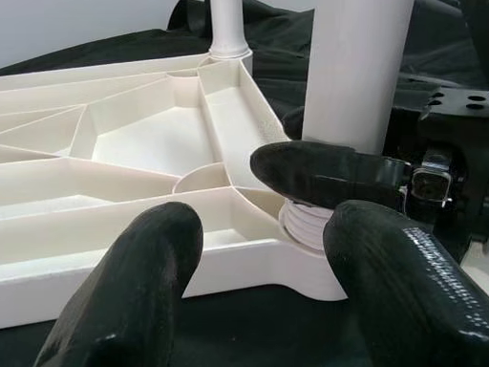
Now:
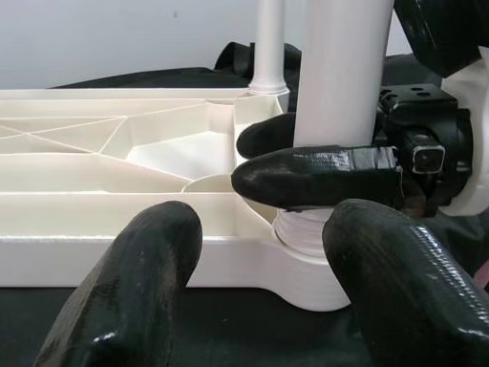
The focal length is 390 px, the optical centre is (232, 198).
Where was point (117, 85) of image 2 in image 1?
[66, 63]
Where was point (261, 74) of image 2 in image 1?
[221, 36]
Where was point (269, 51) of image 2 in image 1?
[228, 10]
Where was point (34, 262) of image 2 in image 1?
[24, 300]
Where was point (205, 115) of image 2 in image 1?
[171, 90]
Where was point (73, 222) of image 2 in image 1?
[56, 245]
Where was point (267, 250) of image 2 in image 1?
[278, 250]
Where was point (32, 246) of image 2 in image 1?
[18, 284]
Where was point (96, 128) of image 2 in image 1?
[55, 123]
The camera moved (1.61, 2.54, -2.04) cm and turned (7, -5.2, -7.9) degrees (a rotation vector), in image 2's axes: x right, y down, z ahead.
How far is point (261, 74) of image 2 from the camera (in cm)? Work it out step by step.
Same point in image 1: (221, 36)
Lens distortion: small
With the camera's turn undone = (221, 36) rotated by (-7, 5.2, 7.9) degrees = (274, 91)
Disparity in y = 91 − 74 = 17 px
Pixels from centre = 91 − 198 = -107 px
Depth = (focal length × move down − pixels from centre × move ahead) ÷ disparity = (390 × 2.54 − (-107) × (-2.04)) ÷ 17 = (990.6 − 218.28) ÷ 17 = 772.32 ÷ 17 = 45.4 cm
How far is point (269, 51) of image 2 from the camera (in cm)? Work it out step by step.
Same point in image 1: (228, 10)
Lens distortion: small
With the camera's turn undone = (228, 10) rotated by (-7, 5.2, 7.9) degrees = (284, 68)
Disparity in y = 68 − 51 = 17 px
Pixels from centre = 68 − 198 = -130 px
Depth = (focal length × move down − pixels from centre × move ahead) ÷ disparity = (390 × 2.54 − (-130) × (-2.04)) ÷ 17 = (990.6 − 265.2) ÷ 17 = 725.4 ÷ 17 = 42.7 cm
